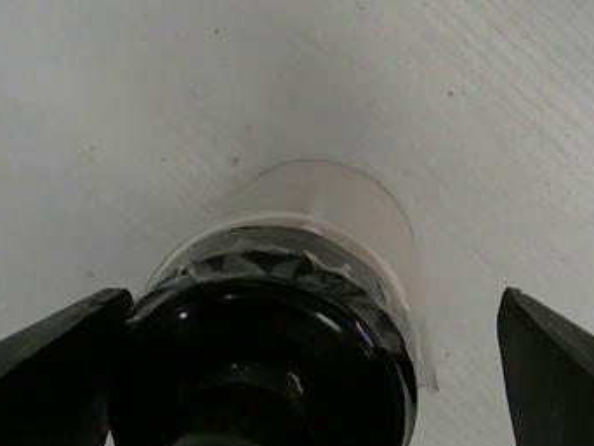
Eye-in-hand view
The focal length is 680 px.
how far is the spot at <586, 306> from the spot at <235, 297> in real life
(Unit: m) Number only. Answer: 0.149
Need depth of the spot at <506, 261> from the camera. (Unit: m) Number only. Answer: 0.219
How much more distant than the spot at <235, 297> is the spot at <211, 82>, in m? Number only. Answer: 0.105
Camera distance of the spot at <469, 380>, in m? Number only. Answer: 0.229
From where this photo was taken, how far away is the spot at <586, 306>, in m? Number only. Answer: 0.218
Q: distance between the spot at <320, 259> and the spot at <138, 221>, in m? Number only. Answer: 0.124
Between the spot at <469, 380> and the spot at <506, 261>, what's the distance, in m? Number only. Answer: 0.044
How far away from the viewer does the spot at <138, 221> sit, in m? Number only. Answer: 0.233
